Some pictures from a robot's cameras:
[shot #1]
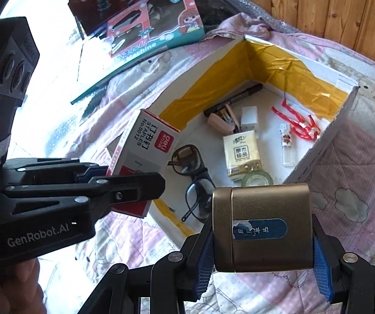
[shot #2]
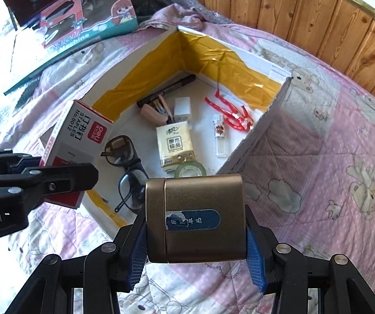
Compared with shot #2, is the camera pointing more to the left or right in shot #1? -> left
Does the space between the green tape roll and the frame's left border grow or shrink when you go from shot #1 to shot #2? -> shrink
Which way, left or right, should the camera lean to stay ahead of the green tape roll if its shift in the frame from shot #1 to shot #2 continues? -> left
